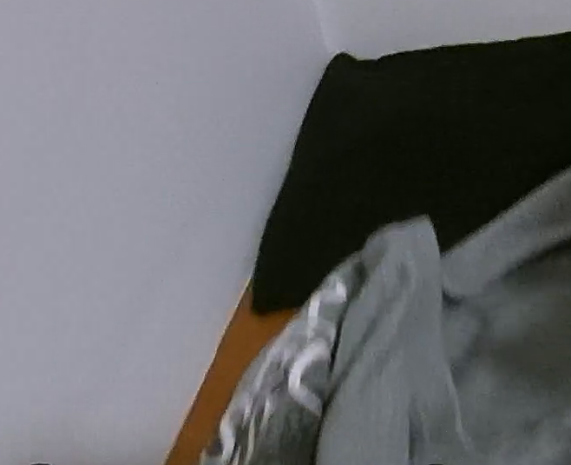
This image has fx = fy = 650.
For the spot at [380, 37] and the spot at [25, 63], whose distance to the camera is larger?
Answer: Of the spot at [380, 37] and the spot at [25, 63], the one farther from the camera is the spot at [380, 37].
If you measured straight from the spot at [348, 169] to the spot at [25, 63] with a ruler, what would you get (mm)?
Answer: The direct distance between the spot at [348, 169] and the spot at [25, 63] works out to 236 mm.
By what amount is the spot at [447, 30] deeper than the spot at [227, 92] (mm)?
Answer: With the spot at [227, 92] set to zero depth, the spot at [447, 30] sits at 157 mm.
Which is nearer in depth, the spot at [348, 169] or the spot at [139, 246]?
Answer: In the comparison between the spot at [348, 169] and the spot at [139, 246], the closer to the camera is the spot at [139, 246].
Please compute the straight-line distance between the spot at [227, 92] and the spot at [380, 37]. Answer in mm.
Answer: A straight line from the spot at [227, 92] to the spot at [380, 37] would be 229 mm long.
